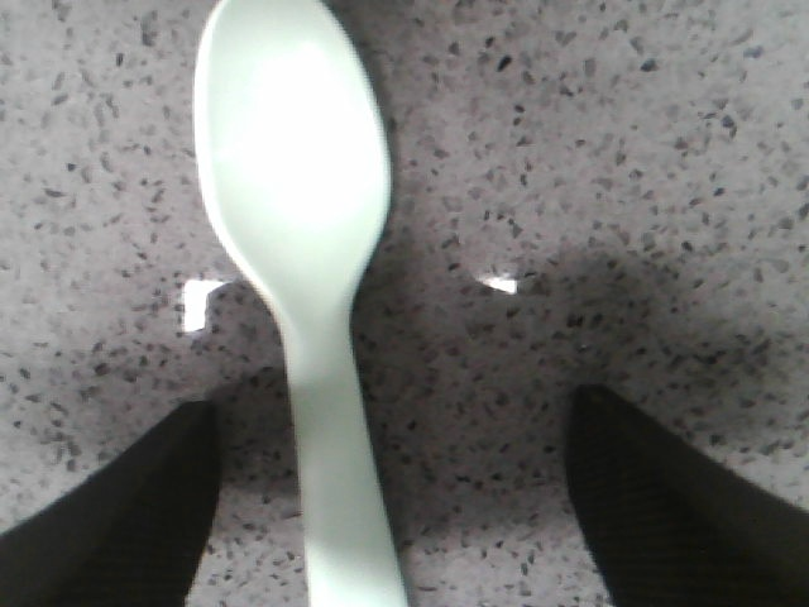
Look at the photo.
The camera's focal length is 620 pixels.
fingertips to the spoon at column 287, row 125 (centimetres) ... 6.0
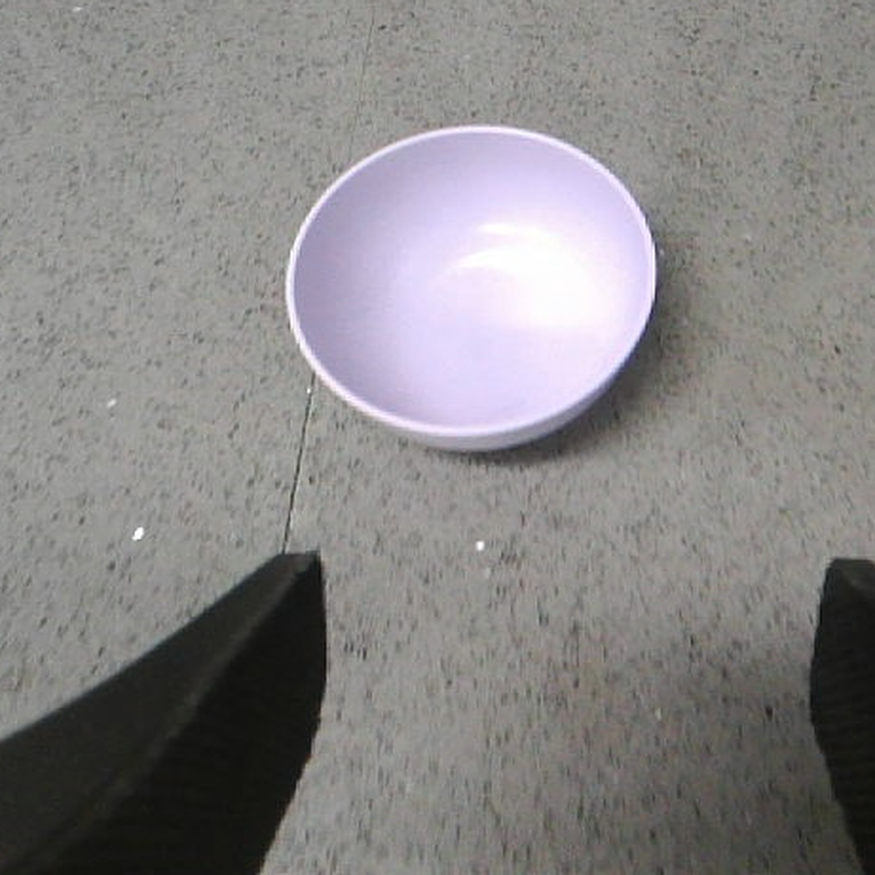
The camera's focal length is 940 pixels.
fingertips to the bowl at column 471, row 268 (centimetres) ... 28.4
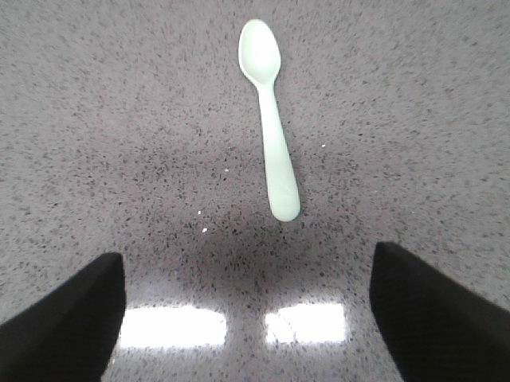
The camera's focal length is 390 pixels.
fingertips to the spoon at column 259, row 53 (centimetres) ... 22.0
